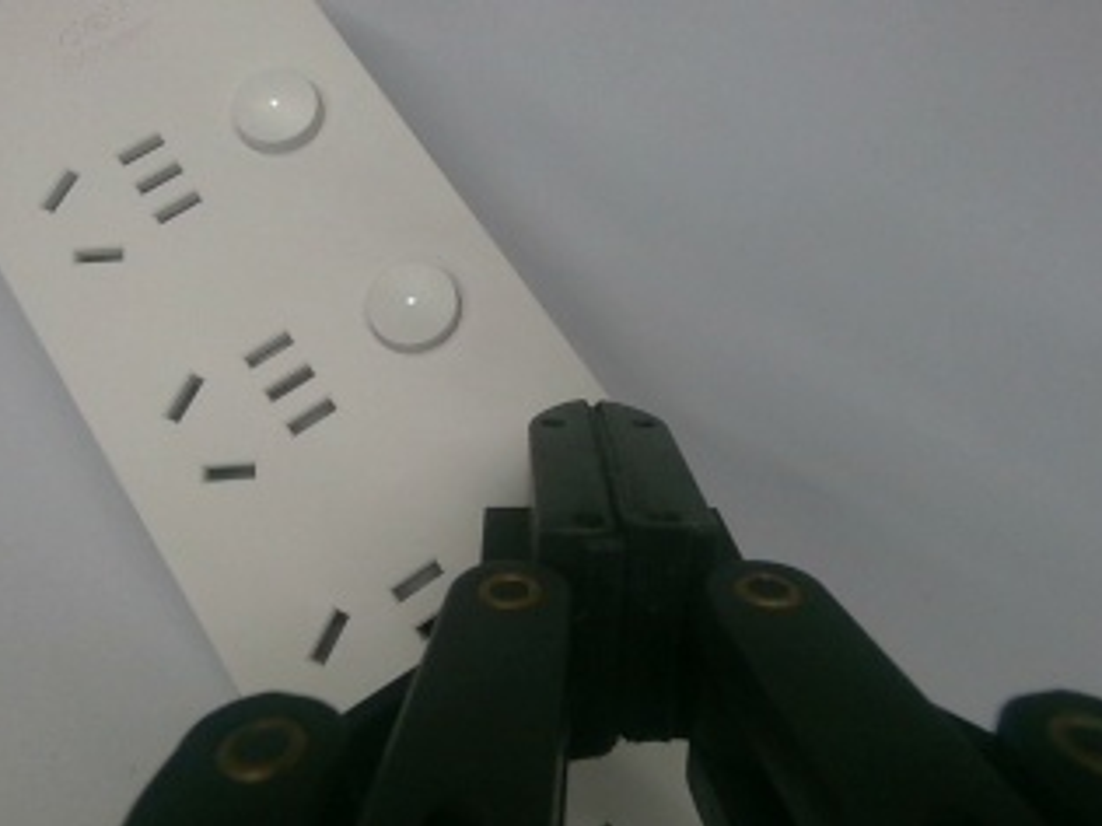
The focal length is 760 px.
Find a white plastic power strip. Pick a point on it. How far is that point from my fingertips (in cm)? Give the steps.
Where the fingertips would meet: pixel (566, 464), depth ≈ 11.2 cm
White plastic power strip: pixel (313, 358), depth ≈ 11.6 cm
Forward = object depth − fingertip depth = 11.6 − 11.2 = 0.4 cm
Right of the fingertips ≈ -3.8 cm
Down from the fingertips ≈ -1.6 cm
Total distance = √(forward² + right² + down²) = √(0.4² + (-3.8)² + (-1.6)²) = 4.1 cm
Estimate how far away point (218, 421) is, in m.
0.113
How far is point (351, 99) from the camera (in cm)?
12.8
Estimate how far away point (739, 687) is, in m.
0.062
